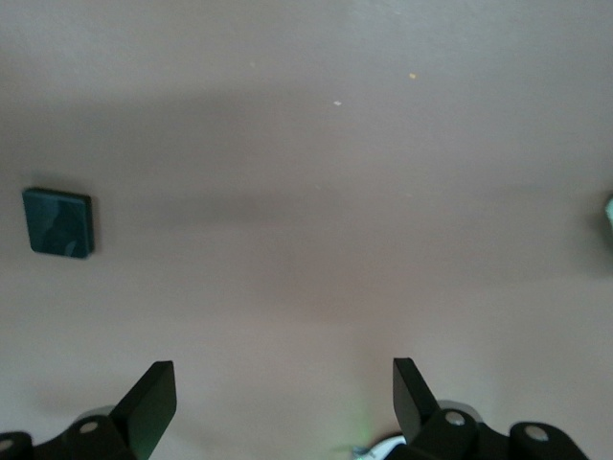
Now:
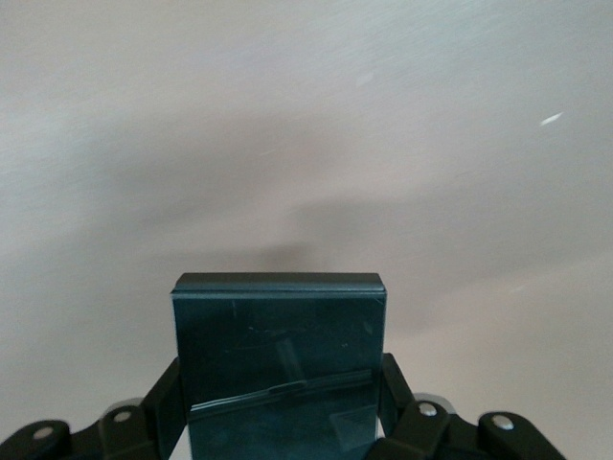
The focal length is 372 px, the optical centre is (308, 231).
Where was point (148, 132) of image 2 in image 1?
[153, 63]
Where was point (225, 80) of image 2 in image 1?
[191, 48]
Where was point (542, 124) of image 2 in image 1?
[334, 103]
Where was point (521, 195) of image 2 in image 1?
[324, 136]
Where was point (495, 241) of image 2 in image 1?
[310, 156]
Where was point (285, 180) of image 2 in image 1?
[212, 101]
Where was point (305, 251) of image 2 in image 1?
[216, 138]
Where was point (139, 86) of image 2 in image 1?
[152, 42]
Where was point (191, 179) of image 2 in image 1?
[168, 90]
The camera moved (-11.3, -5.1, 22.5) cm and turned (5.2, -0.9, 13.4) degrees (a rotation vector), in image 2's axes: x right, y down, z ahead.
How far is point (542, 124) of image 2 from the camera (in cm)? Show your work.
In image 1: (334, 103)
Lens distortion: small
Without the rotation = (334, 103) rotated by (-5.2, 0.9, -13.4) degrees = (313, 136)
Shift in x = 313 − 542 = -229 px
Pixels from centre = 313 − 308 = 5 px
Depth = (focal length × move right − pixels from centre × move ahead) ÷ shift = (372 × (-11.3) − 5 × 22.5) ÷ (-229) = (-4203.6 − 112.5) ÷ (-229) = -4316.1 ÷ (-229) = 18.8 cm
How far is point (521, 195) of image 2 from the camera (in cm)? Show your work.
In image 1: (324, 136)
Lens distortion: small
Without the rotation = (324, 136) rotated by (-5.2, 0.9, -13.4) degrees = (311, 169)
Shift in x = 311 − 521 = -210 px
Pixels from centre = 311 − 308 = 3 px
Depth = (focal length × move right − pixels from centre × move ahead) ÷ shift = (372 × (-11.3) − 3 × 22.5) ÷ (-210) = (-4203.6 − 67.5) ÷ (-210) = -4271.1 ÷ (-210) = 20.3 cm
